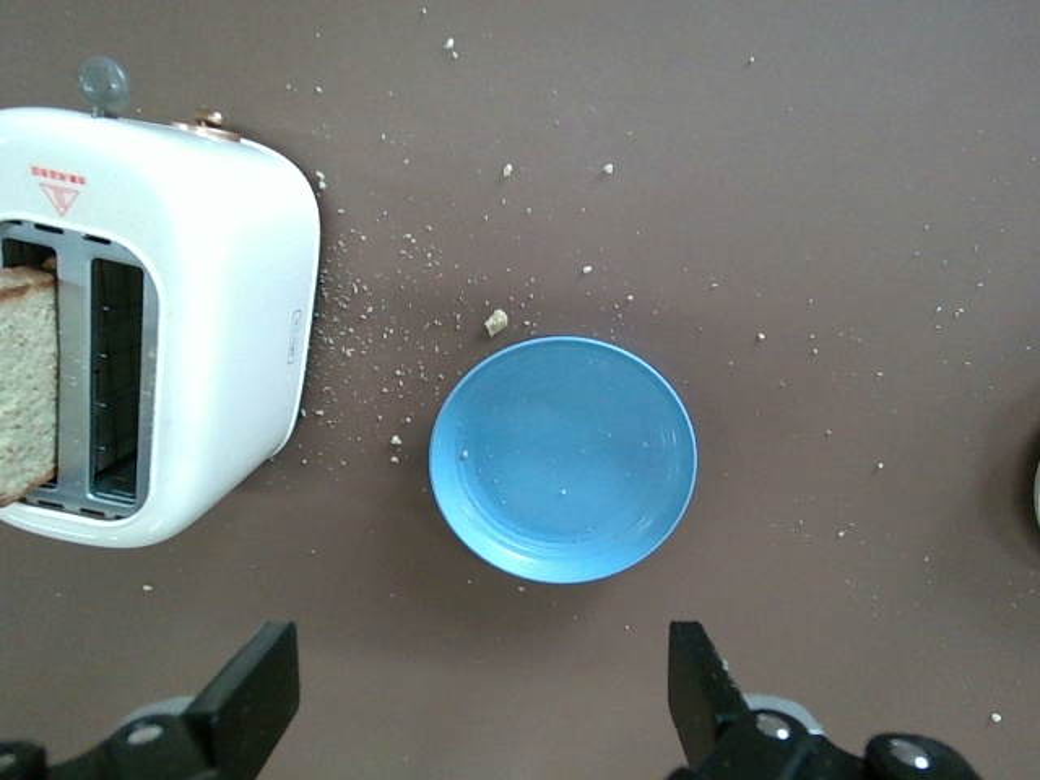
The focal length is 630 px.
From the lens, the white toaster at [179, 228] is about 287 millimeters away.
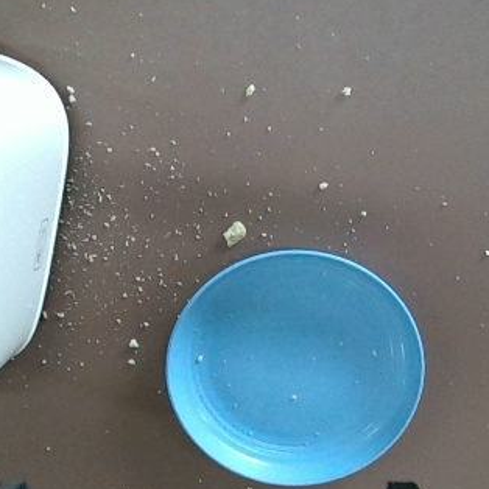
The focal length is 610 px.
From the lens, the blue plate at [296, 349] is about 475 millimeters away.
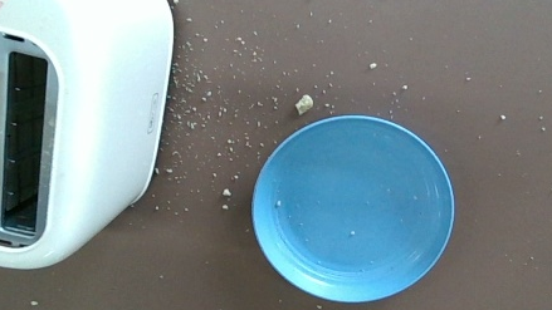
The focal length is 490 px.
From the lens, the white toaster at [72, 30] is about 299 millimeters away.
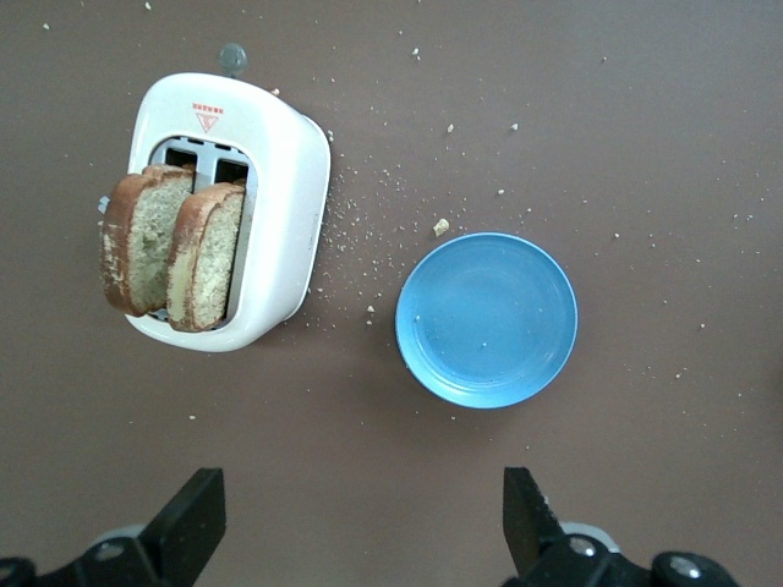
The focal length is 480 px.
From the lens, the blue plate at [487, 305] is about 530 millimeters away.
